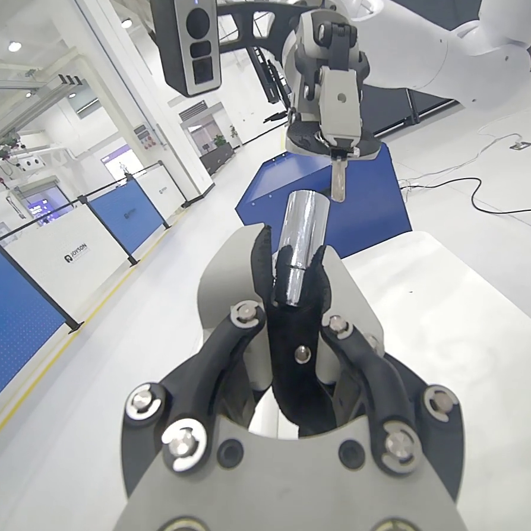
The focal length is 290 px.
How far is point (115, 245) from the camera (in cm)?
392.8
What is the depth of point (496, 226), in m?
1.472
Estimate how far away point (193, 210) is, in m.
5.685
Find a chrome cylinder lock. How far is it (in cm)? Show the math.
Location: (300, 231)
Edges: (279, 243), (316, 250)
Size in the image = sqrt((316 - 279)**2 + (250 - 243)**2) = 38 px
Physical size ~ 1.7 cm
Distance = focal length * physical size / size in the image = 290 * 1.7 / 38 = 13.0 cm
